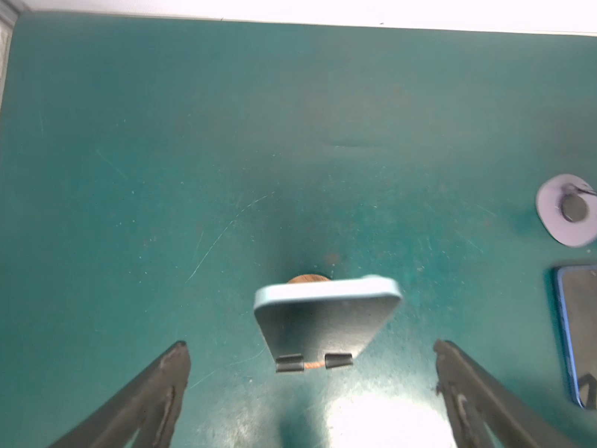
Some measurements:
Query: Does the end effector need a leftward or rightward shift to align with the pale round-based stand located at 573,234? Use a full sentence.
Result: To center on the pale round-based stand located at 573,234, the arm must translate right.
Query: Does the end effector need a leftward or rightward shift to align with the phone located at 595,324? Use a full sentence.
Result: To center on the phone located at 595,324, the arm must translate right.
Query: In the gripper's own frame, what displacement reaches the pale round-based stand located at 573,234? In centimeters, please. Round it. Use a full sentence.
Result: The TCP reaches the pale round-based stand located at 573,234 after a tool-frame translation of 32 centimeters right, 7 centimeters down and 20 centimeters forward.
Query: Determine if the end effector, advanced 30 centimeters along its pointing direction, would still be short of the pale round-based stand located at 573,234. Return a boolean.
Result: false
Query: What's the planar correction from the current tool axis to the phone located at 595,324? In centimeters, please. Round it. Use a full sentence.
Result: The alignment correction needed for the phone located at 595,324 in the gripper's own frame is 33 centimeters right and 15 centimeters down.
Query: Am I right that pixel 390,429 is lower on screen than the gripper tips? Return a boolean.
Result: True.
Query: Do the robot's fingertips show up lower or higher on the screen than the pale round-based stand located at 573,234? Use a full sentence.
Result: In the image, the robot's fingertips appear lower than the pale round-based stand located at 573,234.
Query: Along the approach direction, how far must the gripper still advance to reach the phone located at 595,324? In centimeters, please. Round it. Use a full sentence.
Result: To be level with the phone located at 595,324, the gripper must still advance 14 centimeters.
